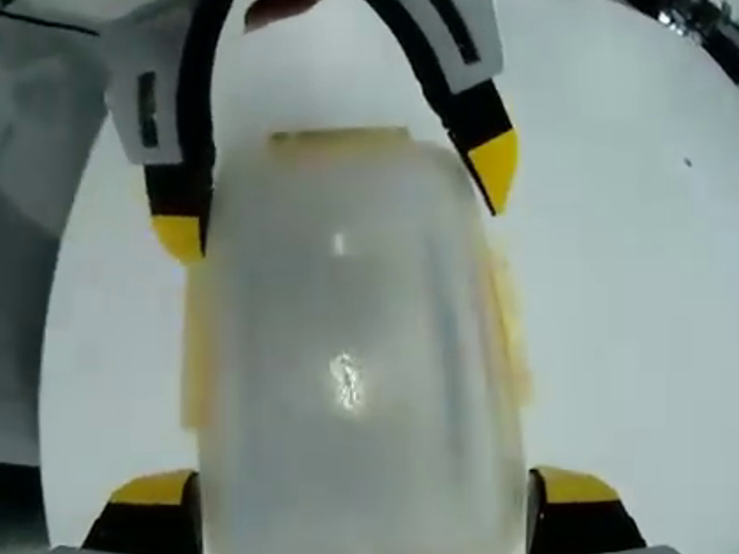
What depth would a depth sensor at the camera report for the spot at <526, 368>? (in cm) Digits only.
18.9
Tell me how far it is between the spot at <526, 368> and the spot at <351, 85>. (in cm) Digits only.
24.6
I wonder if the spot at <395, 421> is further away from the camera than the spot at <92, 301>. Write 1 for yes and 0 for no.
0
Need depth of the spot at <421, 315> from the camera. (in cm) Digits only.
16.1
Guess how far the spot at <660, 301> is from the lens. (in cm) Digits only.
21.1
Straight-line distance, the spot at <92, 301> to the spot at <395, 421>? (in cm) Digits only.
19.9
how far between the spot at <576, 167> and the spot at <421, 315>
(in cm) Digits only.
19.9
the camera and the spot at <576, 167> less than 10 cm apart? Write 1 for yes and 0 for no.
0
